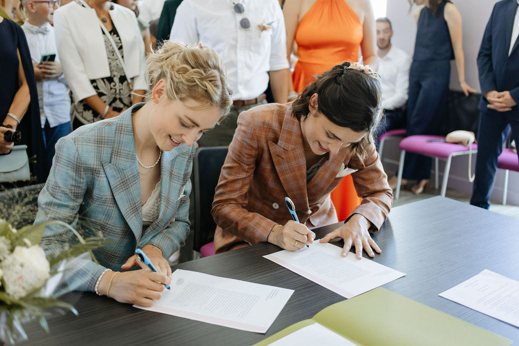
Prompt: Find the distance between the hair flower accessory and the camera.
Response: 157 centimeters.

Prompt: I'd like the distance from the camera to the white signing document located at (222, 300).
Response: Roughly 124 centimeters from the viewpoint.

